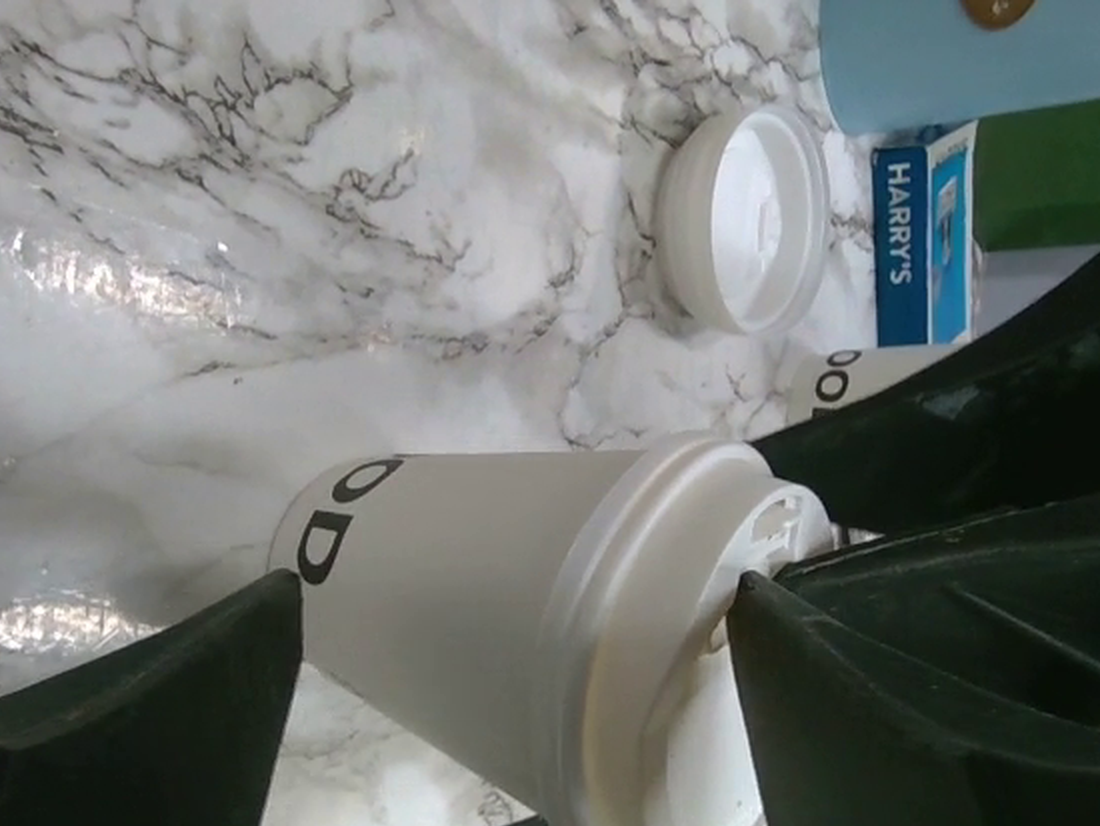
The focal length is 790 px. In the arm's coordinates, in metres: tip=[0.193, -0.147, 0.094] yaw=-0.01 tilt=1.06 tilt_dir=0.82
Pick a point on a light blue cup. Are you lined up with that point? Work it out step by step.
Light blue cup: at (909, 65)
Going straight down, the gripper lands at: (513, 588)
Gap right in the image ~ 0.339 m
Gap up in the image ~ 0.188 m
Image right, in the arm's axes = (cos(yaw), sin(yaw)) = (cos(-0.01), sin(-0.01)) = (1.000, -0.010)
Image up, in the arm's axes = (-sin(yaw), cos(yaw)) = (0.010, 1.000)
Move = gap right * image right + gap up * image up = 0.339 * (1.000, -0.010) + 0.188 * (0.010, 1.000) = (0.341, 0.185) m
Target = tip + move = (0.193, -0.147) + (0.341, 0.185) = (0.534, 0.038) m
Length of the move = sqrt(0.341**2 + 0.185**2) = 0.388 m
Lined up (within 0.02 m)? 0.388 >= 0.02, so no
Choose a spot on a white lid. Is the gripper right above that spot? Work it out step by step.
White lid: at (745, 201)
Going straight down, the gripper lands at: (513, 588)
Gap right in the image ~ 0.206 m
Gap up in the image ~ 0.106 m
Image right, in the arm's axes = (cos(yaw), sin(yaw)) = (cos(-0.01), sin(-0.01)) = (1.000, -0.010)
Image up, in the arm's axes = (-sin(yaw), cos(yaw)) = (0.010, 1.000)
Move = gap right * image right + gap up * image up = 0.206 * (1.000, -0.010) + 0.106 * (0.010, 1.000) = (0.207, 0.104) m
Target = tip + move = (0.193, -0.147) + (0.207, 0.104) = (0.400, -0.043) m
Length of the move = sqrt(0.207**2 + 0.104**2) = 0.232 m
Lined up (within 0.02 m)? 0.232 >= 0.02, so no
